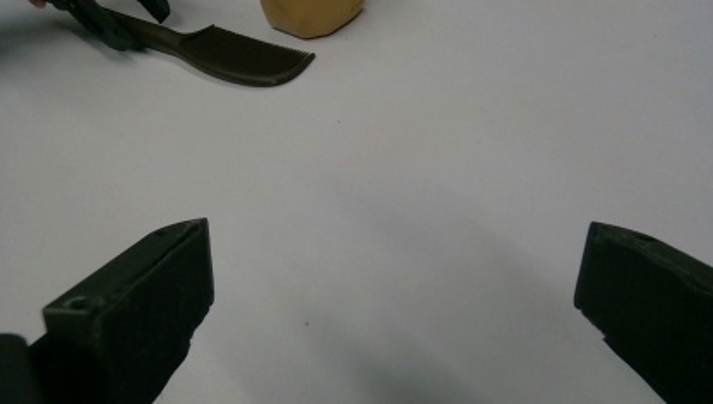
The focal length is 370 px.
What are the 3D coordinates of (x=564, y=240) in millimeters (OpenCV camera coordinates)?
(92, 17, 164)

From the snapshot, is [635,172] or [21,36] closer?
[635,172]

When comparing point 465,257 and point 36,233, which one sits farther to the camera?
point 36,233

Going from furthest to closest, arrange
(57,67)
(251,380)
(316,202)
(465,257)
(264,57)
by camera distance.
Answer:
(57,67)
(264,57)
(316,202)
(465,257)
(251,380)

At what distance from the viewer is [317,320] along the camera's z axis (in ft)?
0.503

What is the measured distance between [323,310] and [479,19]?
254 millimetres

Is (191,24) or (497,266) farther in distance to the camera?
(191,24)

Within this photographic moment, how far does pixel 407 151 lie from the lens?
0.207m

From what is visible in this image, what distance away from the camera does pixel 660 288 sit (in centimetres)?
6.8

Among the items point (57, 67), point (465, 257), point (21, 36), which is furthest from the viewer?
point (21, 36)

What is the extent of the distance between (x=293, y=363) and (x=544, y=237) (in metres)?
0.120

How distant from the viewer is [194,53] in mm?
282

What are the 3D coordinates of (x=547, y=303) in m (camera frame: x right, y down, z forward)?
(0.076, 0.041, 0.147)

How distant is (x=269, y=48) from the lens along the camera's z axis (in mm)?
281

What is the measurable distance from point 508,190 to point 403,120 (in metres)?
0.075

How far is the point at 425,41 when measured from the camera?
276 millimetres

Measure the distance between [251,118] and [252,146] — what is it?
0.086 ft

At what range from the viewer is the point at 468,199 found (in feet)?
0.600

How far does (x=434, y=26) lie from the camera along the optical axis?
28.8 cm

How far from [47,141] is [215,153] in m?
0.126

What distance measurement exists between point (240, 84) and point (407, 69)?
0.385 ft

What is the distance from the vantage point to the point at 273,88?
258mm

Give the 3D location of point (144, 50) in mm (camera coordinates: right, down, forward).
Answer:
(-178, -128, 311)
